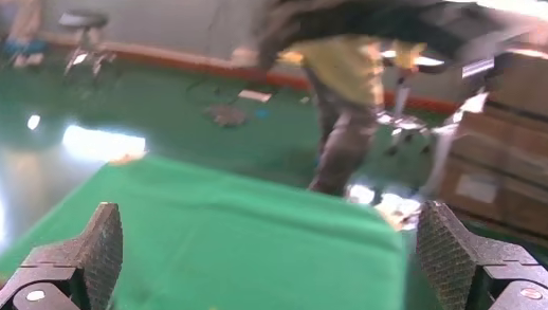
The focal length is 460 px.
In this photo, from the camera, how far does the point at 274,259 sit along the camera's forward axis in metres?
0.70

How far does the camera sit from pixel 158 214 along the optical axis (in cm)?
76.0

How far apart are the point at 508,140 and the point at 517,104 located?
0.440 ft

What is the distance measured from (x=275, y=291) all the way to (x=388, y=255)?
202 mm

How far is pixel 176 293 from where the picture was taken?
0.62m

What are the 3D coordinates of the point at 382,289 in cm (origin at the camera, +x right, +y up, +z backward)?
(15.6, -19.6, -66.5)

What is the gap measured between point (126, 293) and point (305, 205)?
348 millimetres

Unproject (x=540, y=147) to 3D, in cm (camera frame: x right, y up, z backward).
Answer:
(96.6, 2.3, -174.5)

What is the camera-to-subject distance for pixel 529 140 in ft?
5.76

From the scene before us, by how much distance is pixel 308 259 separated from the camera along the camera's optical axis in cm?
70.4

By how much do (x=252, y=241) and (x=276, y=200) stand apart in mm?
120

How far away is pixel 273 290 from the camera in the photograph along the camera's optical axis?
643mm

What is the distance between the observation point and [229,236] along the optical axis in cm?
73.0

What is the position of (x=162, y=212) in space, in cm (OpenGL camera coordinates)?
(-19.0, -9.7, -76.5)

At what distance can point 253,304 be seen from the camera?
24.25 inches

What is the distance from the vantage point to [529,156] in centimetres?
177.0

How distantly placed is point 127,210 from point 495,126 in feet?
4.93
